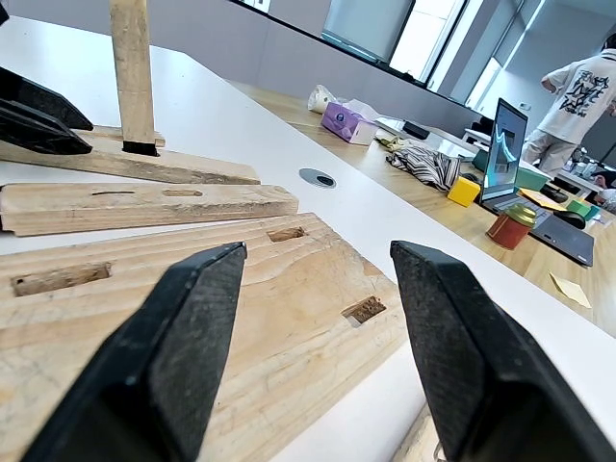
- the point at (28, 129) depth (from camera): 20.3 centimeters
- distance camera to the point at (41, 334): 12.4 centimeters
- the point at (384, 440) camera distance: 15.8 centimeters
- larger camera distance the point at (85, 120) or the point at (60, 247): the point at (85, 120)
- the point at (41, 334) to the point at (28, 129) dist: 16.6 centimeters
